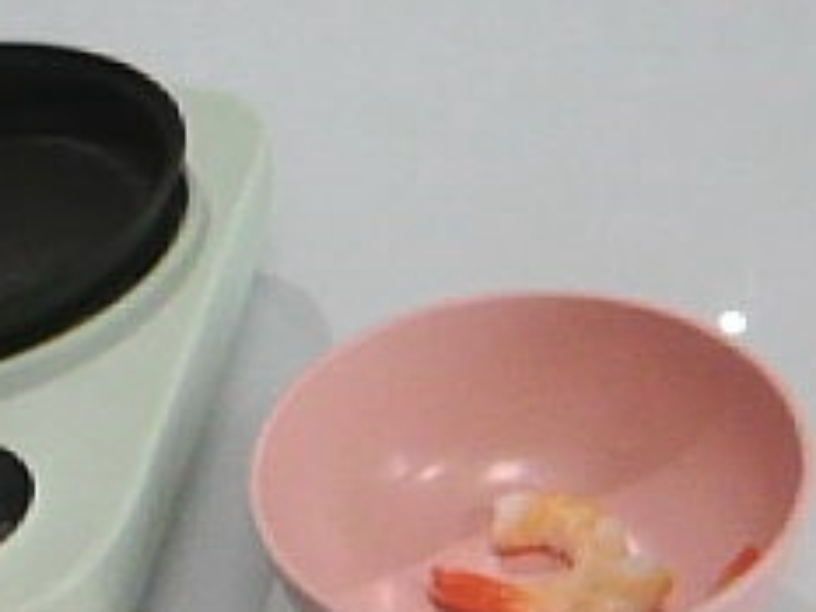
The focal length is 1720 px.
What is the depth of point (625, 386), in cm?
45.3
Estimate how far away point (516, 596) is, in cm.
42.6
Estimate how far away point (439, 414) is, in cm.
45.5
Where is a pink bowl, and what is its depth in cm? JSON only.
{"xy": [614, 400], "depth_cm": 45.5}
